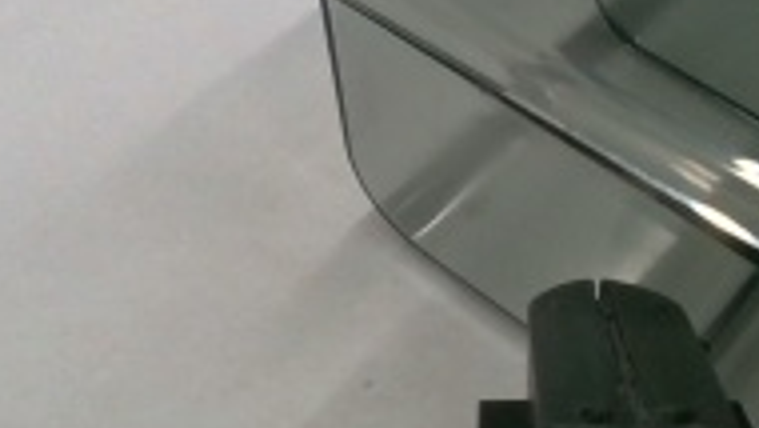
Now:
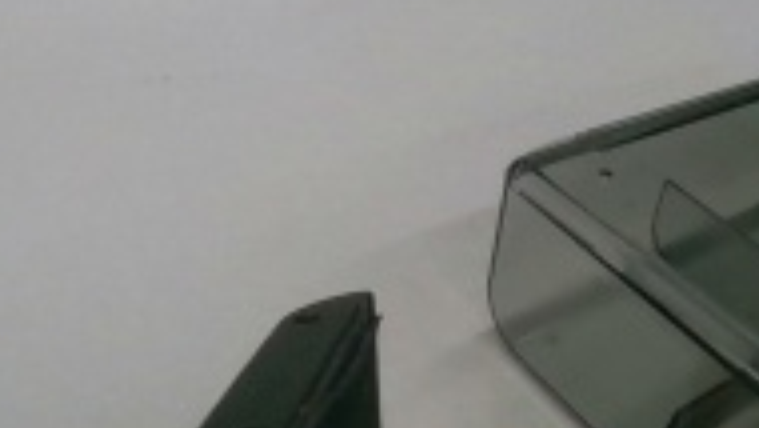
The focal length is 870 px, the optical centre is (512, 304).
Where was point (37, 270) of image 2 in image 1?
out of view
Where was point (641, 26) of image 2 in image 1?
out of view
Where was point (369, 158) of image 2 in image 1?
out of view
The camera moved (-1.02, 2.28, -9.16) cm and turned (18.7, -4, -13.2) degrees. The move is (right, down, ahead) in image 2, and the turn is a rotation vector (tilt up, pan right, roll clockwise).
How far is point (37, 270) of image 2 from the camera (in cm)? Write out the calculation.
Match in image 1: out of view, so can't triangulate
Depth by eye ≈ 20.8 cm
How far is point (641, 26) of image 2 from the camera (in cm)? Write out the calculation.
Match in image 1: out of view, so can't triangulate
Depth by eye ≈ 37.7 cm
